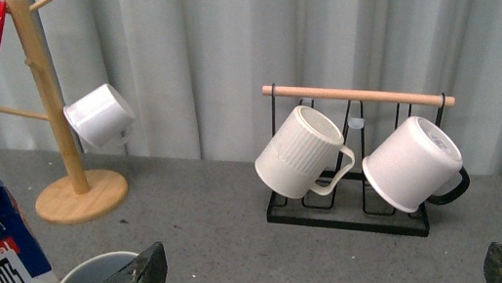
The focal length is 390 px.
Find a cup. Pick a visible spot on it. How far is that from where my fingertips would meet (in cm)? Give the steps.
Where the fingertips would meet: at (316, 253), depth ≈ 10.0 cm
Cup: at (308, 141), depth ≈ 46.2 cm
Forward = object depth - fingertip depth = 46.2 - 10.0 = 36.2 cm
Right of the fingertips ≈ 1.8 cm
Down from the fingertips ≈ -5.1 cm
Total distance = √(forward² + right² + down²) = √(36.2² + 1.8² + (-5.1)²) = 36.6 cm
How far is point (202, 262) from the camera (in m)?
0.484
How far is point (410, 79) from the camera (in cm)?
61.2
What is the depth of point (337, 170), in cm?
53.4
